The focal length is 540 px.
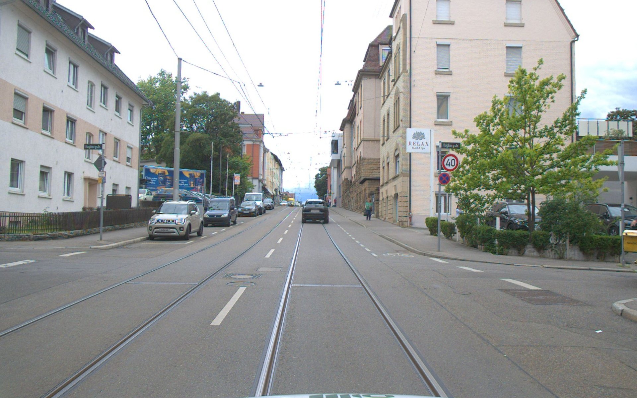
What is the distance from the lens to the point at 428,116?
115 ft

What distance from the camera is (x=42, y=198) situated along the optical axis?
25839 mm

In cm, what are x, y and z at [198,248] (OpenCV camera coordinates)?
(-425, 170, 1819)

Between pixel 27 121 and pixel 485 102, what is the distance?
87.7 feet

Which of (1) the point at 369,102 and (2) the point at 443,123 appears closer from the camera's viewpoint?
(2) the point at 443,123

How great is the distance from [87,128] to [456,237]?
21.4 meters

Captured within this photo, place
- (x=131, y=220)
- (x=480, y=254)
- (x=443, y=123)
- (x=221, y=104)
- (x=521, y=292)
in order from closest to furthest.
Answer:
(x=521, y=292), (x=480, y=254), (x=131, y=220), (x=443, y=123), (x=221, y=104)

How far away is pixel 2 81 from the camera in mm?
22268

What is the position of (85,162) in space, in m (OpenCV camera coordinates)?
(-13.67, -1.84, 30.73)

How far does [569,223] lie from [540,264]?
2.61 meters

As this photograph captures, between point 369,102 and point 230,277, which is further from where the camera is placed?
point 369,102

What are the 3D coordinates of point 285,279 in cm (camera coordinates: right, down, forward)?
(-76, 160, 1075)

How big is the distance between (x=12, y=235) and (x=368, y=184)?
4029 centimetres

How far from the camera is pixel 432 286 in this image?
10.0 meters

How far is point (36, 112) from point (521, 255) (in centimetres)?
2206

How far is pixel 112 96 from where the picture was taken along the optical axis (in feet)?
114

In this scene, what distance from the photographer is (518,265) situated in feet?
51.2

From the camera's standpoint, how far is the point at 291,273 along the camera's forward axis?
459 inches

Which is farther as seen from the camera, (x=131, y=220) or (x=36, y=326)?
(x=131, y=220)

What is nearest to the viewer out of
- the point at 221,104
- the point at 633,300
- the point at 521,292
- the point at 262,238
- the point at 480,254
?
the point at 633,300

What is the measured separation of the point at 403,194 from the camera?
3482 cm

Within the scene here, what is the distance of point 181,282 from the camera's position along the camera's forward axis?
1009cm

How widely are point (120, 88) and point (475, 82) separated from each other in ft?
78.2
